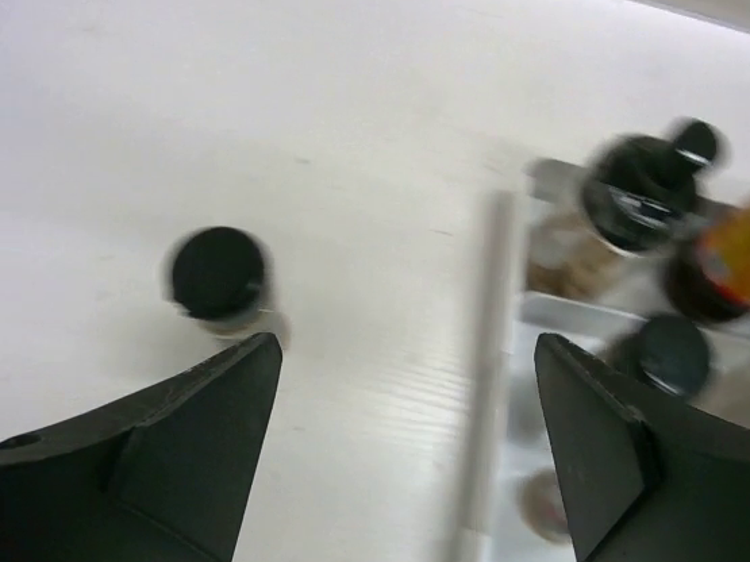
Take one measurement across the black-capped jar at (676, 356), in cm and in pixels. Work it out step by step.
Real size ~ 3.8 cm
Edges: (631, 334), (709, 373)
Apparent size = sqrt((709 - 631)**2 + (373 - 334)**2) = 87 px
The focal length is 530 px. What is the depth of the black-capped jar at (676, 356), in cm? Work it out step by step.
Depth = focal length * real size / apparent size = 530 * 3.8 / 87 = 23.1 cm
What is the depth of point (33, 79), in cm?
34.8
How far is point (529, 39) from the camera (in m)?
0.429
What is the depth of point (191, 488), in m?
0.095
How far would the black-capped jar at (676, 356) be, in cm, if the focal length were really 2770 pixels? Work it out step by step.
Depth = focal length * real size / apparent size = 2770 * 3.8 / 87 = 121.0 cm
